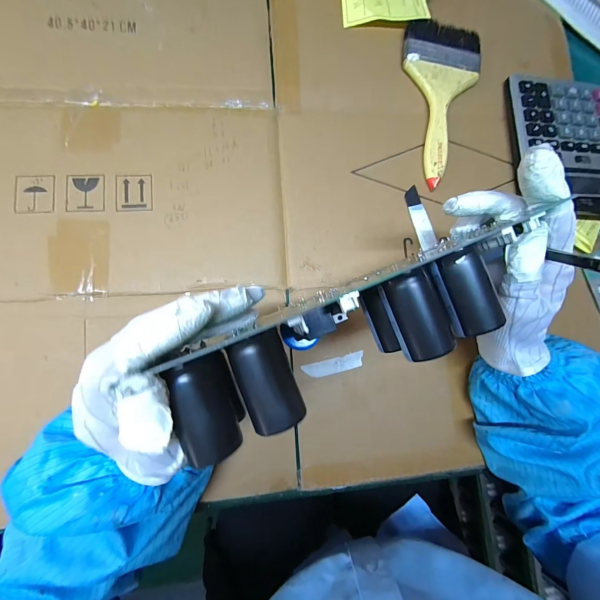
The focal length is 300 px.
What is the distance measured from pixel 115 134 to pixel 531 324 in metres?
0.421

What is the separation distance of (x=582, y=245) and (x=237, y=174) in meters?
0.416

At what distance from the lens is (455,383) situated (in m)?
0.325

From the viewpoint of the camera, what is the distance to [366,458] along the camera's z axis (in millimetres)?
304

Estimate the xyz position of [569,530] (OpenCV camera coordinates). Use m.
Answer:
(0.243, 0.208, 0.269)

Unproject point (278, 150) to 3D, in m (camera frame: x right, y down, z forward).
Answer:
(-0.025, -0.169, 0.337)

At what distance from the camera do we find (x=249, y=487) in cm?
28.6

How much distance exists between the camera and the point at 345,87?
354 mm

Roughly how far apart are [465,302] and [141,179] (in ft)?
1.054

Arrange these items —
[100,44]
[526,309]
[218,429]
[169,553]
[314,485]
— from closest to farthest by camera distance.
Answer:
[218,429] < [526,309] < [169,553] < [314,485] < [100,44]

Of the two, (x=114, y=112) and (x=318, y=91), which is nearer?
(x=114, y=112)

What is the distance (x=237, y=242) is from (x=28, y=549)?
0.286m

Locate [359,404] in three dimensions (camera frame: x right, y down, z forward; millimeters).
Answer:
(61, 108, 309)

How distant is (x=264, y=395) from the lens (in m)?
0.152

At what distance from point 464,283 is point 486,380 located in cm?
16.9

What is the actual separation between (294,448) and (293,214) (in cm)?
24.4

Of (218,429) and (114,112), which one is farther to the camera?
(114,112)

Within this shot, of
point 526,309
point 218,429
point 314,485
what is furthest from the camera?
point 314,485

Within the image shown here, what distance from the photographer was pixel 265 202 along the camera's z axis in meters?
0.326

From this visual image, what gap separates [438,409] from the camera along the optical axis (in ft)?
1.044

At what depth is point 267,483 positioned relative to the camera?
28.9 centimetres

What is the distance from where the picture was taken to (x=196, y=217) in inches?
12.29

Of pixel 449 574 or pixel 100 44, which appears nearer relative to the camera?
pixel 449 574
